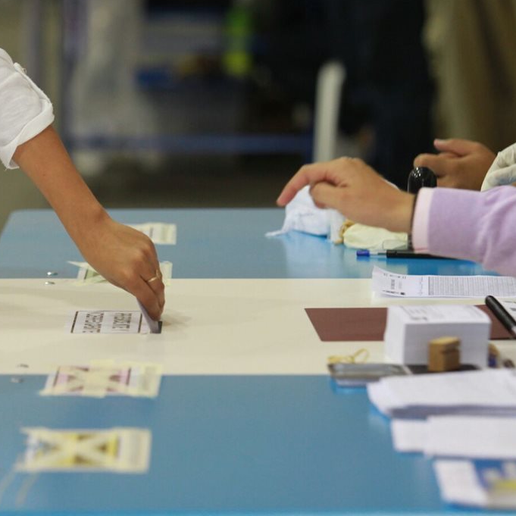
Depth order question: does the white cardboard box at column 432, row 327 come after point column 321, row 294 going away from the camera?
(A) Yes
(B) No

B

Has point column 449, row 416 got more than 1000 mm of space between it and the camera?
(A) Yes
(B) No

A

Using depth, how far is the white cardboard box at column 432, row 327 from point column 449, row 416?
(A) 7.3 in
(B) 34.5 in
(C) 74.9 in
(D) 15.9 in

A

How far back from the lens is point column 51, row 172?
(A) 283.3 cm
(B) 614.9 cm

A

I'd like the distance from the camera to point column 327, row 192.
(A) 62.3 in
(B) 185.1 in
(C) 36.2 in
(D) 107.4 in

D

